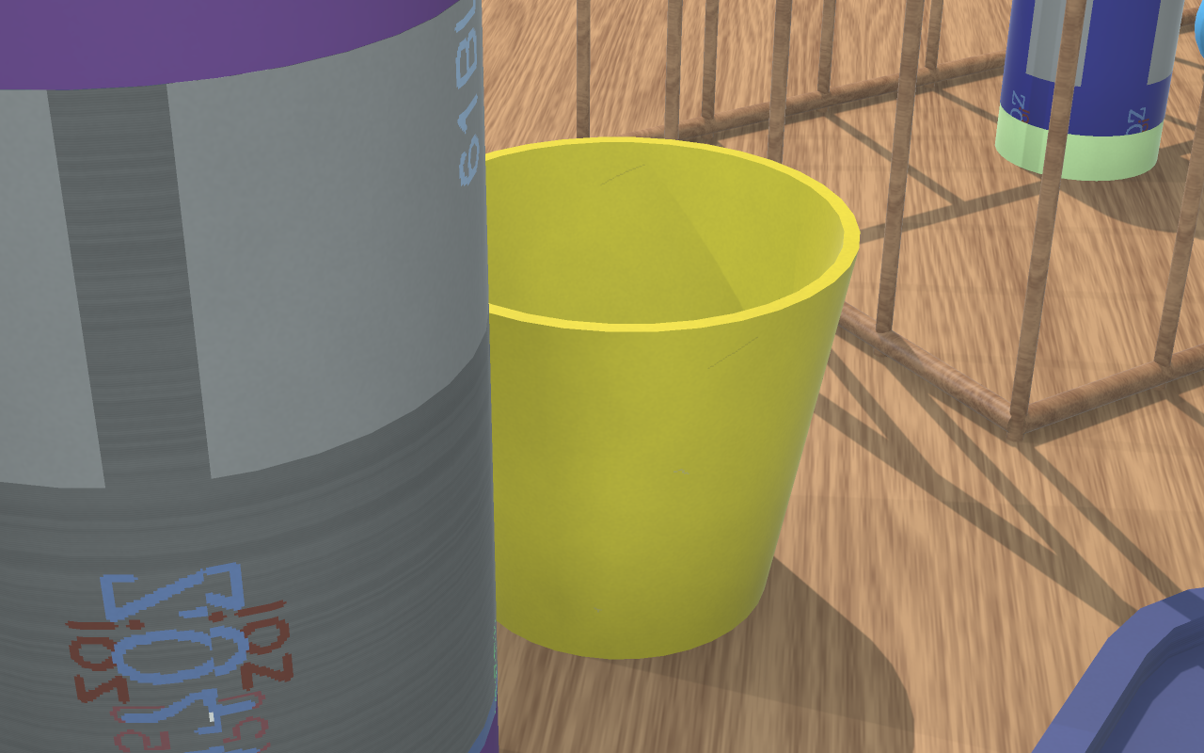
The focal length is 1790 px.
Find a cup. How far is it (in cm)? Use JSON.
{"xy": [651, 415], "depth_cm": 31.4}
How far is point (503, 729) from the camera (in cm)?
33.4
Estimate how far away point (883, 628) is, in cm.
36.2
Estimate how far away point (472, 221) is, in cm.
23.0
